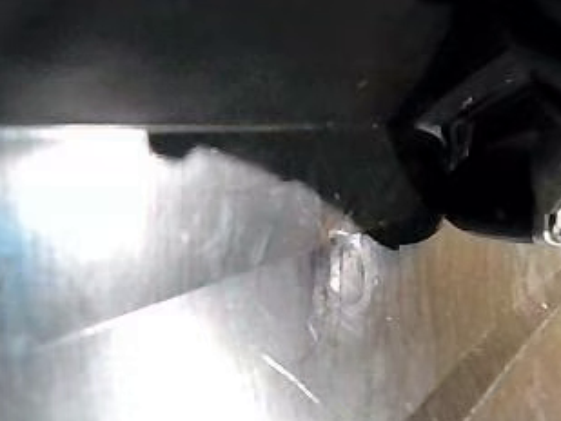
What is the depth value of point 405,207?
The camera is 94 mm from point 405,207.

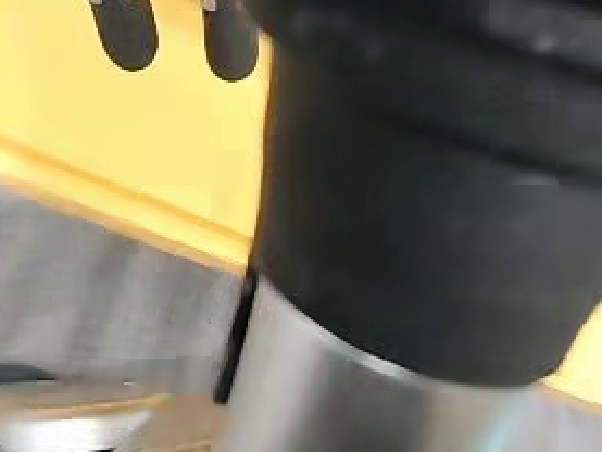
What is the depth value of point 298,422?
The camera is 65 mm from point 298,422.

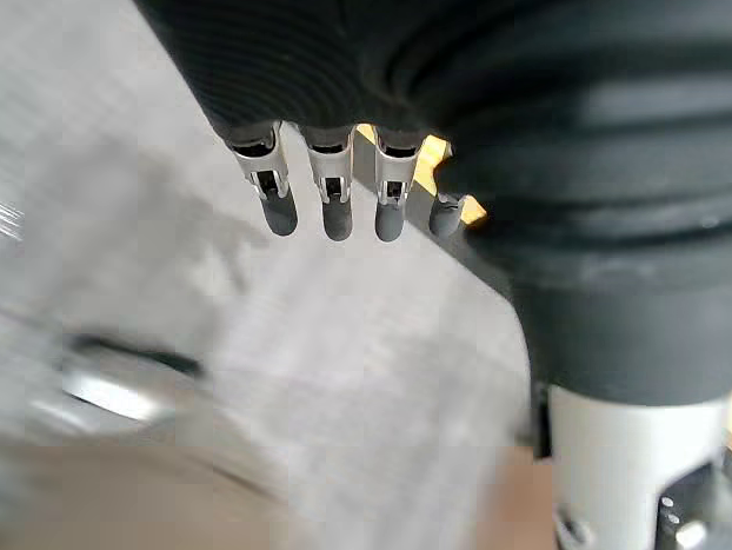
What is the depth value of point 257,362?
The camera is 506 mm from point 257,362.

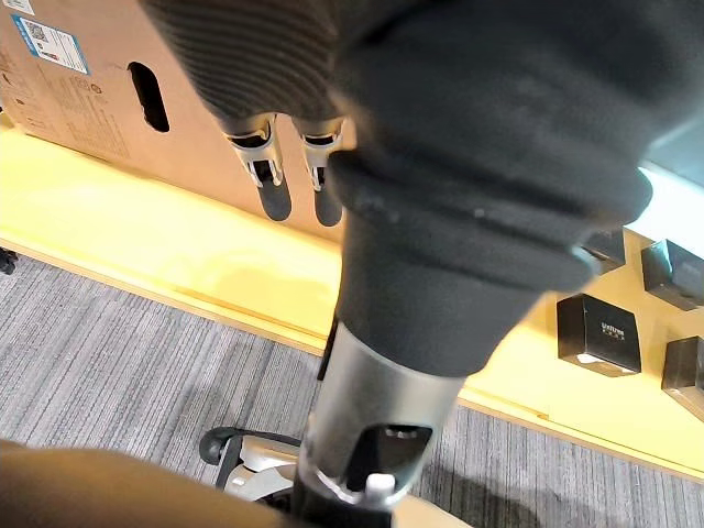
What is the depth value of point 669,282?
The camera is 578 mm from point 669,282.

